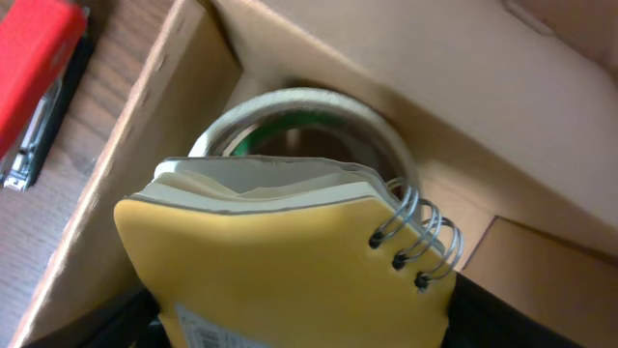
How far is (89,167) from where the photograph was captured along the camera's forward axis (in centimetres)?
17.6

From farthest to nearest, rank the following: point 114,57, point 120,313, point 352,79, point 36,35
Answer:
1. point 114,57
2. point 36,35
3. point 352,79
4. point 120,313

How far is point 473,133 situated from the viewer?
0.096 meters

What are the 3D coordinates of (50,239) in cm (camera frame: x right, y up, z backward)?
(-14.7, -3.8, -17.9)

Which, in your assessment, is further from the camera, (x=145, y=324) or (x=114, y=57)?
(x=114, y=57)

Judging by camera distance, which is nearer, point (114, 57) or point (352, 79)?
point (352, 79)

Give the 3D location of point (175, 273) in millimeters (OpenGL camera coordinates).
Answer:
(-29, -23, -70)

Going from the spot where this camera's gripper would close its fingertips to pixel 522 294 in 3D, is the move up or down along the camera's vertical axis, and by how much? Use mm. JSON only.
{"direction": "down", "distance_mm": 28}

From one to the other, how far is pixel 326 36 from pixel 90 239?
0.086m

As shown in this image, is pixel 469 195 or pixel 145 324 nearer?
pixel 145 324

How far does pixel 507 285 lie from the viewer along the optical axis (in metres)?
0.170

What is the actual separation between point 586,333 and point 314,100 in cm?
14.6

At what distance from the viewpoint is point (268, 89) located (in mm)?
176

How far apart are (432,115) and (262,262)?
6.6 centimetres

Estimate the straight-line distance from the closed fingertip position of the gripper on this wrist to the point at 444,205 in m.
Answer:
0.137

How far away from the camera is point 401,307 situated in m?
0.072

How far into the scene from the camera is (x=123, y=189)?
89 millimetres

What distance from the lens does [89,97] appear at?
17.1cm

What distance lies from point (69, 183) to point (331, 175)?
0.173 meters

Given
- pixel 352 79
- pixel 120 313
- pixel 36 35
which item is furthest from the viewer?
pixel 36 35

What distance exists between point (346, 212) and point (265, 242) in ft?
0.059

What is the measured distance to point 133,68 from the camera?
17.1 centimetres

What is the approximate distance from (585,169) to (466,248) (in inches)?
4.04

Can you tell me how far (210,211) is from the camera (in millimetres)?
65

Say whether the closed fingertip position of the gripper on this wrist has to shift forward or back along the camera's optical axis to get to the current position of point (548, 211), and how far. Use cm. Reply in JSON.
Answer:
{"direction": "forward", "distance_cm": 3.1}

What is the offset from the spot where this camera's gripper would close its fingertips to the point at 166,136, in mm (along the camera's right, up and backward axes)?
(-46, 47, -8)

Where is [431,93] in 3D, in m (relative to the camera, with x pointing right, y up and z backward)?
(0.038, 0.024, -0.095)
